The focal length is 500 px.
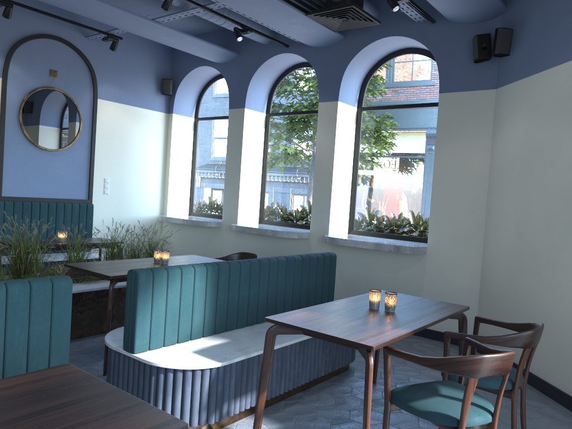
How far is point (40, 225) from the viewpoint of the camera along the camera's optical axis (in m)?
6.62

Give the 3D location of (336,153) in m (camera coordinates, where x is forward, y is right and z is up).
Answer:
(6.26, 0.64, 0.77)

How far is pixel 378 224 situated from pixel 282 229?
125 centimetres

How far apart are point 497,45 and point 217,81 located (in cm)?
473

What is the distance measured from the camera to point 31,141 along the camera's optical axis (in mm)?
6491

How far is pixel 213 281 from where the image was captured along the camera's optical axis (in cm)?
340

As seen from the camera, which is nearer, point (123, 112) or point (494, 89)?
point (494, 89)

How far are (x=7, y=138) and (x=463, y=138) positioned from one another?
217 inches

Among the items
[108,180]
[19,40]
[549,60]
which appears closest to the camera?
[549,60]

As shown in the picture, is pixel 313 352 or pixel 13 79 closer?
pixel 313 352

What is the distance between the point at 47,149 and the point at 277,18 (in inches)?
141

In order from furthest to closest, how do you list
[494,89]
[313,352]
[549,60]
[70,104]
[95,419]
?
[70,104] → [494,89] → [549,60] → [313,352] → [95,419]

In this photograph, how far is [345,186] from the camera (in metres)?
6.49

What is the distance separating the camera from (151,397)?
2.88 metres

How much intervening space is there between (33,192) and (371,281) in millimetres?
4564

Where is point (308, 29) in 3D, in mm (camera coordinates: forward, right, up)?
(5774, 264, 2152)

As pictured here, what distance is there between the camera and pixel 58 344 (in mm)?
2562

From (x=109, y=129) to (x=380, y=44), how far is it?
4111mm

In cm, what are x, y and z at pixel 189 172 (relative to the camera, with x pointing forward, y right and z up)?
(854, -166, 73)

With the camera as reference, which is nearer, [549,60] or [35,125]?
[549,60]

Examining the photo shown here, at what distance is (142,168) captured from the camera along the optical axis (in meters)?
7.91

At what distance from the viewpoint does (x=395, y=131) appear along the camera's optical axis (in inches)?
246

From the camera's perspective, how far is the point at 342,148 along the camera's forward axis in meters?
6.36
